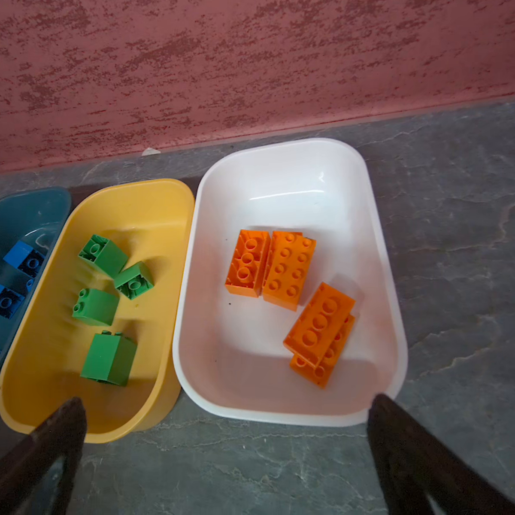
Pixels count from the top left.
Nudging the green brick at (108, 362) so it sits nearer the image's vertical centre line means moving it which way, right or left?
Right
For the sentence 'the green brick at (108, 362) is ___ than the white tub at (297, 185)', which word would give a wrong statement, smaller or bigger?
Bigger
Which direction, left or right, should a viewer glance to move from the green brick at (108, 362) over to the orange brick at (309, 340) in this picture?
Right
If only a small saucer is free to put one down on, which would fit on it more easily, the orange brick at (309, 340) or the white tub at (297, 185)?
The orange brick
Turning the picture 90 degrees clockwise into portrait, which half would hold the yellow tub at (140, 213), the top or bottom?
Top
